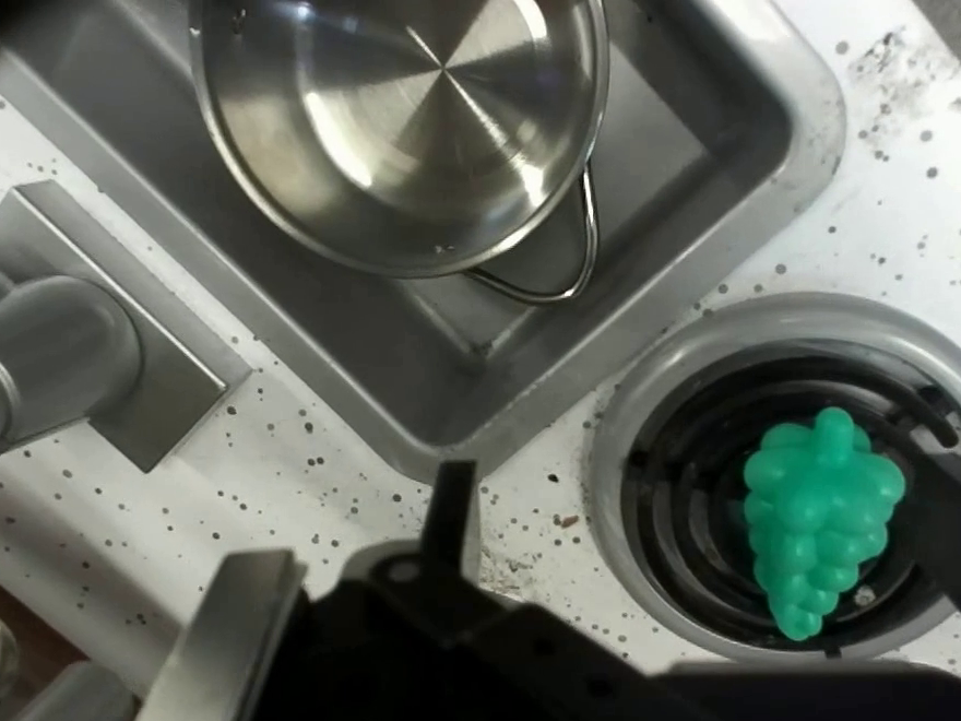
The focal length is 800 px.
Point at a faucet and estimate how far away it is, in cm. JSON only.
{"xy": [24, 349], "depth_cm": 22.1}
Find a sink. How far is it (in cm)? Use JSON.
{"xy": [589, 354], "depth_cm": 25.4}
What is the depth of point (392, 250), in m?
0.27
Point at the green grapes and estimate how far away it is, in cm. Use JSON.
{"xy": [816, 513], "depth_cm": 20.6}
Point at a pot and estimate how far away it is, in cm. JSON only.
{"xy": [407, 196], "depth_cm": 28.1}
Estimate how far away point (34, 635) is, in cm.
32.2
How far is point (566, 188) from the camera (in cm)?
24.5
